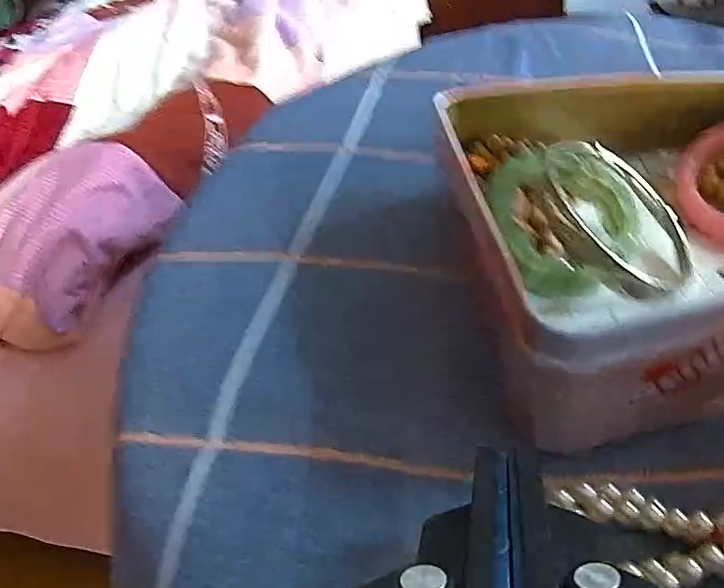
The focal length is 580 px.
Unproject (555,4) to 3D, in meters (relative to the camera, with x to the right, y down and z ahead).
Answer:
(0.634, -1.042, 1.783)

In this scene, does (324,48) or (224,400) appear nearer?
(224,400)

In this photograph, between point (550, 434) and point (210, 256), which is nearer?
point (550, 434)

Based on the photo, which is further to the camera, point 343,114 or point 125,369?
point 343,114

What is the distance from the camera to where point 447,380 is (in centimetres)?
17.2

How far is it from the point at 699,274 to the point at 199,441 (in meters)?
0.182

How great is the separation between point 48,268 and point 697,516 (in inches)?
18.36

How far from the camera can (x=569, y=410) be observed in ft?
0.445

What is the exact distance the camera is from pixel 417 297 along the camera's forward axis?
0.201m

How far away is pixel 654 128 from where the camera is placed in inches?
9.69

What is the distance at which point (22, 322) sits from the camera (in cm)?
43.9

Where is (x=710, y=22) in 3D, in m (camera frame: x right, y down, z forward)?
(0.722, -0.616, 0.991)

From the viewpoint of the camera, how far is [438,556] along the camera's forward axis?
83mm

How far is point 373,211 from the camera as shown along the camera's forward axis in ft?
0.803

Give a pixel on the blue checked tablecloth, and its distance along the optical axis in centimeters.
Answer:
[324, 342], 18.9 centimeters

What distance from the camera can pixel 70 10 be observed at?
971 millimetres

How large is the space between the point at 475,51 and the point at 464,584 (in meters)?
0.364

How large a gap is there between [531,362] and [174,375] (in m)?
0.117
